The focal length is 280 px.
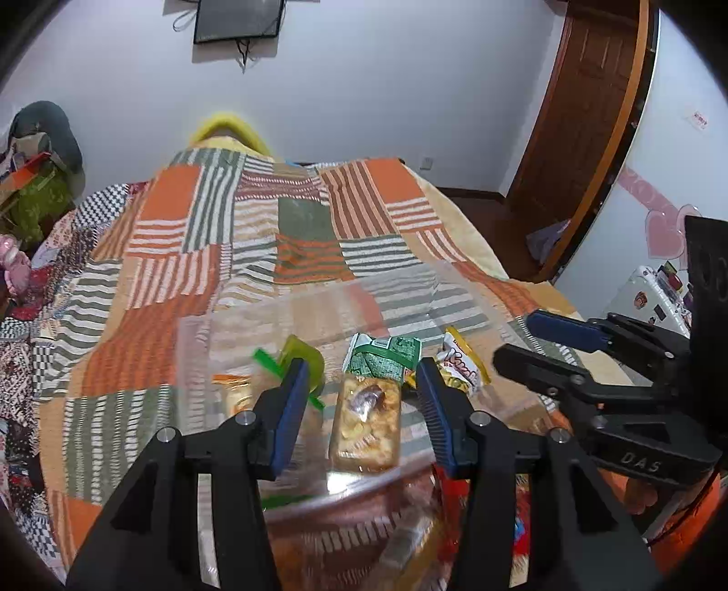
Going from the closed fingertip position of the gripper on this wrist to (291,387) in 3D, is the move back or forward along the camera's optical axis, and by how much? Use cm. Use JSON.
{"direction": "back", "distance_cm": 3.6}

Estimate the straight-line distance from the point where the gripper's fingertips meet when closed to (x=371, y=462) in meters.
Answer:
0.09

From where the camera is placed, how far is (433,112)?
4.661 feet

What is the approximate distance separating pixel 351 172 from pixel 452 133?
135.9 centimetres

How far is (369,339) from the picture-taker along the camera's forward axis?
266 mm

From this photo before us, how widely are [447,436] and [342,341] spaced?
212mm

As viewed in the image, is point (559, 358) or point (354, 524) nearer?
point (354, 524)

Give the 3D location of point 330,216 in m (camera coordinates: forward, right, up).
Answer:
(0.538, -0.071, 0.154)

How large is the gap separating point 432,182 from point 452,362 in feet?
6.14

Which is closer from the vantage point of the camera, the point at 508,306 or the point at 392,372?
the point at 392,372

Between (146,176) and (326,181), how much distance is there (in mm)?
1218

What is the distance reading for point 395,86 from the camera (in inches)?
48.49

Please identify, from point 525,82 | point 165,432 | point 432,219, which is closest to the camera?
point 165,432

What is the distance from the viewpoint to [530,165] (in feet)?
5.66

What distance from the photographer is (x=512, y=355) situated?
0.12 metres

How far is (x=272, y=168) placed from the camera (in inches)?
25.65

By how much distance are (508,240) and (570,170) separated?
72.2 centimetres

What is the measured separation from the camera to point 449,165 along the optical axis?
1774mm

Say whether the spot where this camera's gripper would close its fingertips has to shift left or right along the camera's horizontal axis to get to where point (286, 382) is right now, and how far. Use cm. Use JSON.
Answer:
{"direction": "left", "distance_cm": 2.9}

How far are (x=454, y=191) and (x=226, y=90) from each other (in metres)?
1.69

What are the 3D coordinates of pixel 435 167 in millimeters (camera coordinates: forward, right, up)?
(1756, 481, 877)

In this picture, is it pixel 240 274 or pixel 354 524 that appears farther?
pixel 240 274

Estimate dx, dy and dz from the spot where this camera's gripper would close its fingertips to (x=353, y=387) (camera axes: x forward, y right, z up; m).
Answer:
(0.074, -0.009, -0.036)

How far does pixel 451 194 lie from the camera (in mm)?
1957

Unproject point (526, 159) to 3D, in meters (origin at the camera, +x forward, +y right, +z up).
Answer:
(1.752, 1.263, 1.057)

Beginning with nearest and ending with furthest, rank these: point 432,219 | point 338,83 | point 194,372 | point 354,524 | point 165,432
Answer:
point 165,432 < point 354,524 < point 194,372 < point 432,219 < point 338,83

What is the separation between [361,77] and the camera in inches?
45.14
